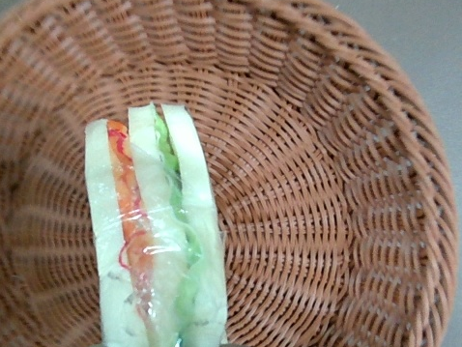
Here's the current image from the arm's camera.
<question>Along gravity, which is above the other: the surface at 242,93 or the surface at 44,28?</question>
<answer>the surface at 44,28</answer>
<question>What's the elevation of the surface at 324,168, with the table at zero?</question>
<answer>about 1.5 centimetres</answer>
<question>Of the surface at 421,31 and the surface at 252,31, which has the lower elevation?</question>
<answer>the surface at 421,31</answer>
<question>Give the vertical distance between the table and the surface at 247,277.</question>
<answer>about 1.7 centimetres</answer>
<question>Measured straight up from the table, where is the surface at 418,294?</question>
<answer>about 5.8 centimetres</answer>
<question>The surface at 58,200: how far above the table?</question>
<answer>about 1.5 centimetres</answer>
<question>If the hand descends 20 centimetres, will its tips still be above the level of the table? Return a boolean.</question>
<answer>false</answer>
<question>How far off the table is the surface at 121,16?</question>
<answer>about 4.2 centimetres</answer>
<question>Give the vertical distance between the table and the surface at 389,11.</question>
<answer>about 0.0 centimetres</answer>
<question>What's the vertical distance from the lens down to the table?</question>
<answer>about 24.3 centimetres</answer>
